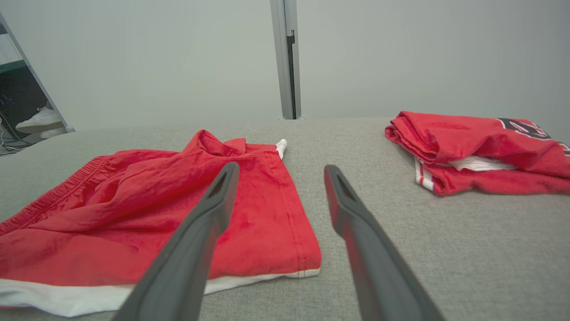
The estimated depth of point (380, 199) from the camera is twenty-three centimetres.
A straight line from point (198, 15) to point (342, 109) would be fifty-one centimetres long.
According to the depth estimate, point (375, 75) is sixty-three centimetres from the camera.
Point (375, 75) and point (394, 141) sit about thirty-nine centimetres from each other.
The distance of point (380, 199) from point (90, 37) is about one hundred centimetres.
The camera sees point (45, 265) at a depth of eighteen centimetres.
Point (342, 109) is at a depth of seventy-one centimetres.
